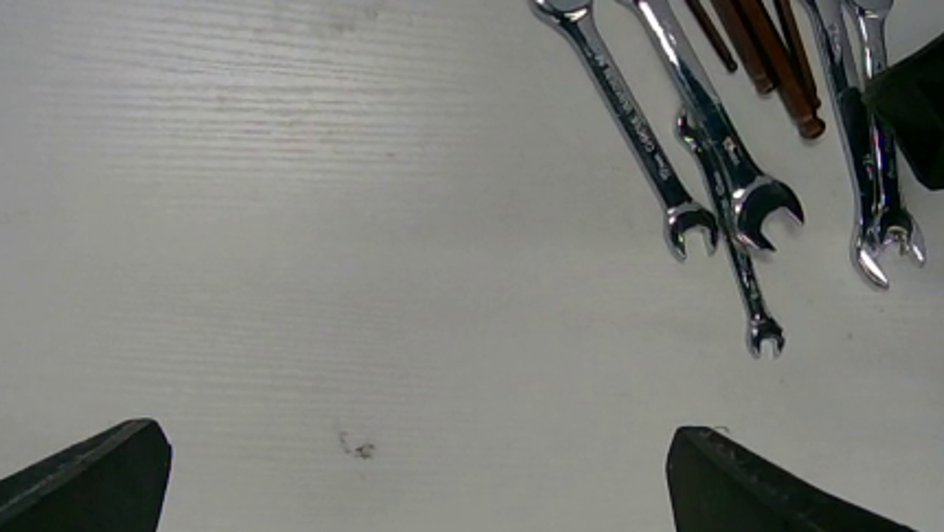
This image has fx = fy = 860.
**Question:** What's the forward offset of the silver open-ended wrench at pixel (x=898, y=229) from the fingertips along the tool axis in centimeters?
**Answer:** 21 centimetres.

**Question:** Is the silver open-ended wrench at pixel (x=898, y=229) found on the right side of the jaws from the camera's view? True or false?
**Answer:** True.

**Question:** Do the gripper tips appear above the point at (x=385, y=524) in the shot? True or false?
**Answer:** True.

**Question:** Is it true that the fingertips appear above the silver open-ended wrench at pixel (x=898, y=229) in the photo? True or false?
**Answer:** False.

